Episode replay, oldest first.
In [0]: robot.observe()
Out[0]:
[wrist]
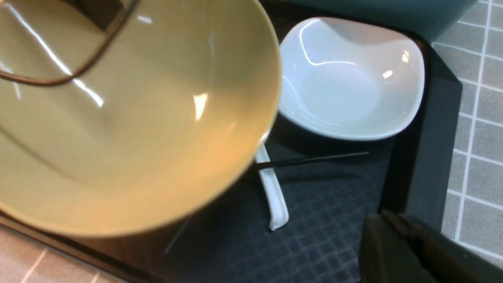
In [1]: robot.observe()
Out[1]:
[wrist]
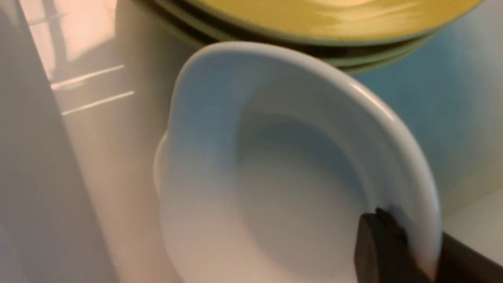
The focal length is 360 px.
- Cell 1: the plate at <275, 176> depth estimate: 15.7 cm.
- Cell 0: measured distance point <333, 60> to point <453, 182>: 15.4 cm.
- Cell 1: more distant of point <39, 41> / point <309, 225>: Point <39, 41>.
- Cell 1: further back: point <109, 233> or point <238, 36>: Point <109, 233>.
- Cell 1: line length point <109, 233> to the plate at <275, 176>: 11.6 cm.
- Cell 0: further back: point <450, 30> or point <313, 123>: Point <450, 30>.
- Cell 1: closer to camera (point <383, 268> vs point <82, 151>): Point <383, 268>.
